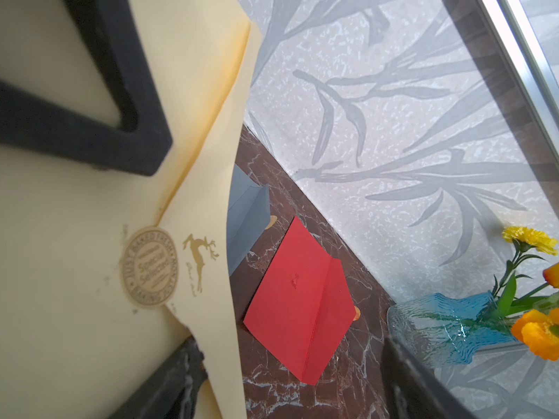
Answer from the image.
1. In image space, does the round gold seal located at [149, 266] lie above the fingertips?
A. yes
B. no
A.
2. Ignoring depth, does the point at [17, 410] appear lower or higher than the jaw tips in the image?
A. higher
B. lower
B.
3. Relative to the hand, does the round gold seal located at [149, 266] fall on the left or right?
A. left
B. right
A.
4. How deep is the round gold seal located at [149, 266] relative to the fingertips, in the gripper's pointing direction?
0.005 meters
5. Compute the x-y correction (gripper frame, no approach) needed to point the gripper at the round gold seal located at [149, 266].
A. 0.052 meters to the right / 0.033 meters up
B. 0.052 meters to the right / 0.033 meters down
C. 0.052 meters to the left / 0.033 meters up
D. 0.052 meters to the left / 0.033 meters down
C.
